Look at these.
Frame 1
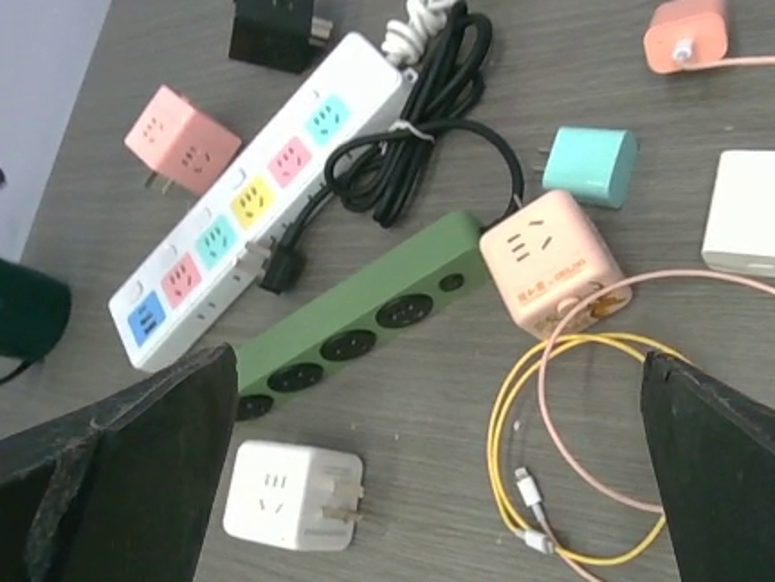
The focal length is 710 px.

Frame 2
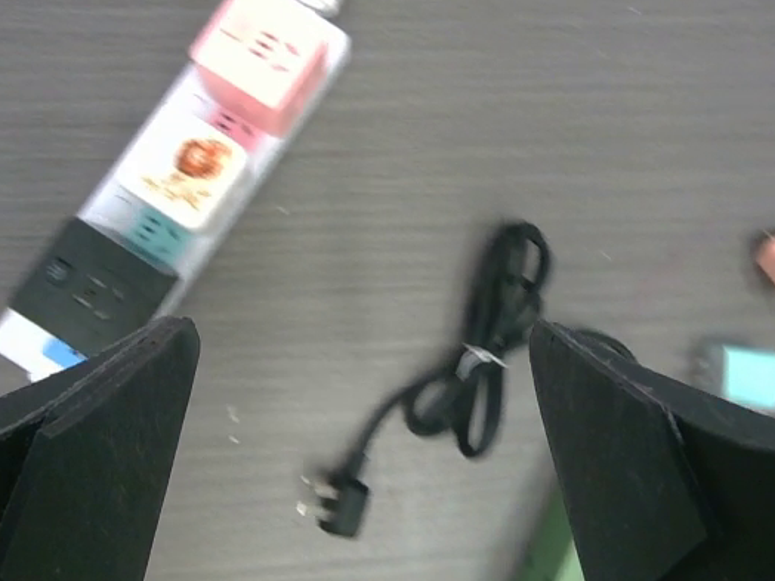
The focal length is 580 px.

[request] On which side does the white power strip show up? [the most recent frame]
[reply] left
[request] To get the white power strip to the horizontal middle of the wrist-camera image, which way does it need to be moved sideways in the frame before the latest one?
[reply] right
